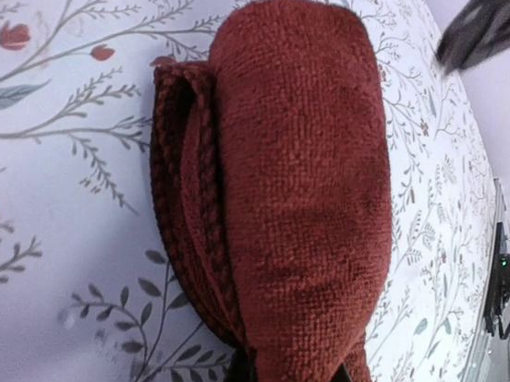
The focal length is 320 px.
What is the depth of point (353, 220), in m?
0.072
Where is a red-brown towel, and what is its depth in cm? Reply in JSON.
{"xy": [271, 162], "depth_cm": 6.7}
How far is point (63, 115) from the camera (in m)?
0.075
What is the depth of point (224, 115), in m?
0.075
